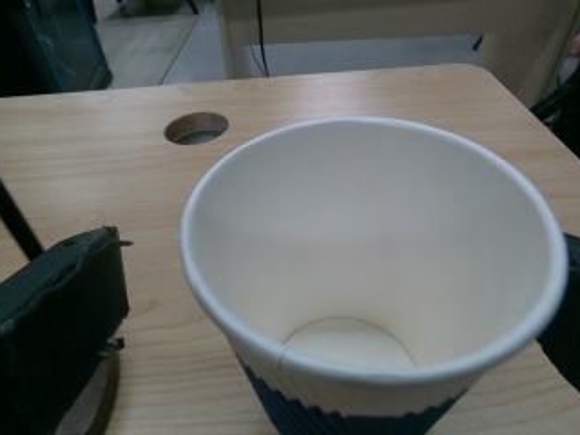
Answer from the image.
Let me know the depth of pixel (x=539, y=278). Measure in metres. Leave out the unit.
0.066
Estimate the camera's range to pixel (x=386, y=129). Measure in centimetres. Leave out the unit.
11.1
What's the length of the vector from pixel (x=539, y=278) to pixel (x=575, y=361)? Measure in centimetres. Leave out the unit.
2.0
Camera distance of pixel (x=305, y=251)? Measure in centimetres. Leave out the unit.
13.4
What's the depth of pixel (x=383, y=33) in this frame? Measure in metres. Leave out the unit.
1.345
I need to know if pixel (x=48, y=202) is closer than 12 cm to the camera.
no
